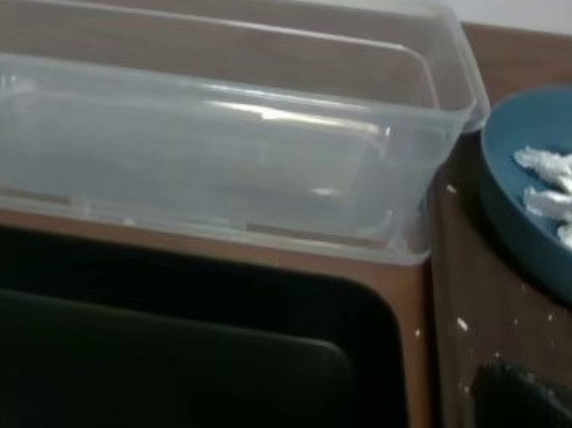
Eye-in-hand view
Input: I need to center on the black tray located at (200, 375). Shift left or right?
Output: Left
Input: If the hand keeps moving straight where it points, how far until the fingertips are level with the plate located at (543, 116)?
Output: Around 293 millimetres
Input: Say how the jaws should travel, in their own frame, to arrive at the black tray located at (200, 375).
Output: Left by 14 millimetres; down by 112 millimetres; forward by 117 millimetres
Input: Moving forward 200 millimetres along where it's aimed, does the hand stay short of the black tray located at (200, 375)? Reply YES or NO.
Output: NO
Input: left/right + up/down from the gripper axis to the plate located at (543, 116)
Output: Right by 219 millimetres; down by 42 millimetres
